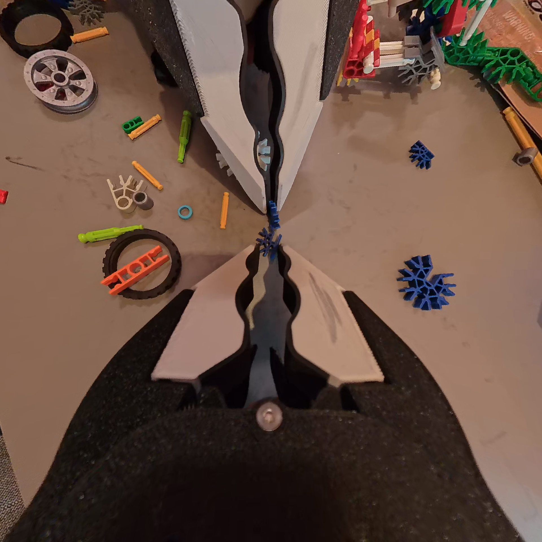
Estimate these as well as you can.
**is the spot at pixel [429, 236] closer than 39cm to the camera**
Yes

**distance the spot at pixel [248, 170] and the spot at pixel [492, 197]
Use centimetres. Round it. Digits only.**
19

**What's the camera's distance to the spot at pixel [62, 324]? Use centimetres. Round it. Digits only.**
14

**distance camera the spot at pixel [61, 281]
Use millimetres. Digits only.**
141

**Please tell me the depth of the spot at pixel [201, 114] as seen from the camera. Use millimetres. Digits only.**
108

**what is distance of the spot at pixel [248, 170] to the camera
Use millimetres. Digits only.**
127

